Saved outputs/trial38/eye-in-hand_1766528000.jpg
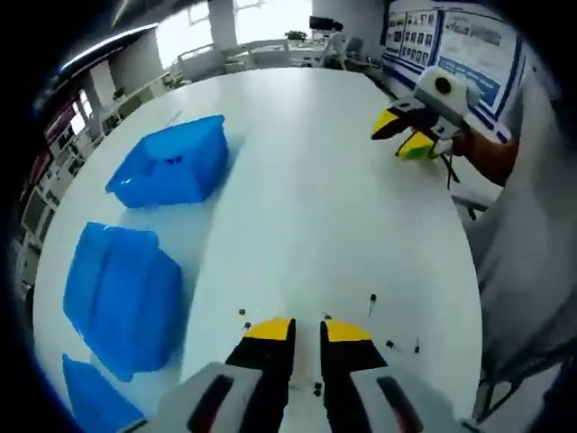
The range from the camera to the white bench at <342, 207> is 19 centimetres.
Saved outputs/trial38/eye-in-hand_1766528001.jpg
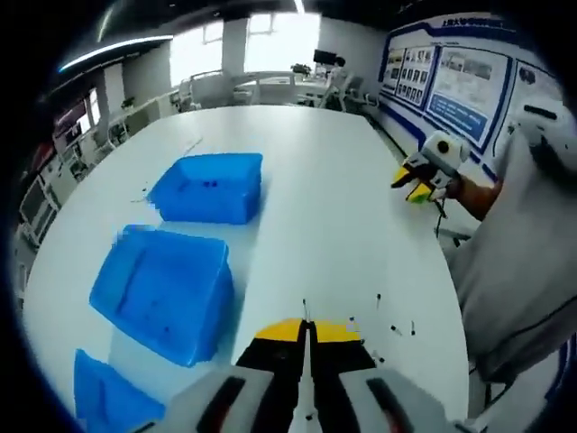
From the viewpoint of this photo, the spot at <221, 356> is 15 centimetres away.
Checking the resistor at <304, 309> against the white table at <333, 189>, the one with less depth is the resistor.
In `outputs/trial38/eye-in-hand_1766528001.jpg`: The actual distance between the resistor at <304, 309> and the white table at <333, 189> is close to 22 centimetres.
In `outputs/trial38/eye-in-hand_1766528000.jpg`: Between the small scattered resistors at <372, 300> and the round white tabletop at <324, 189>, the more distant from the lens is the round white tabletop.
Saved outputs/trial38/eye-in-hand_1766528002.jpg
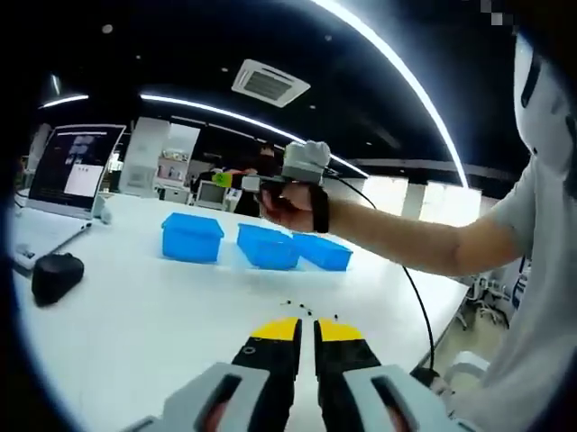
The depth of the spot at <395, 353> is 17 centimetres.
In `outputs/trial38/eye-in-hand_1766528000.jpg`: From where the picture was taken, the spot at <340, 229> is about 18 centimetres away.
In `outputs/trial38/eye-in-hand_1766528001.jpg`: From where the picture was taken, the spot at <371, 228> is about 28 centimetres away.
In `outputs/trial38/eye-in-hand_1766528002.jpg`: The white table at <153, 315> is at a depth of 13 centimetres.
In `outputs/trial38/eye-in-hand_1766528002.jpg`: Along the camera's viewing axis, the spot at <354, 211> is 28 centimetres out.
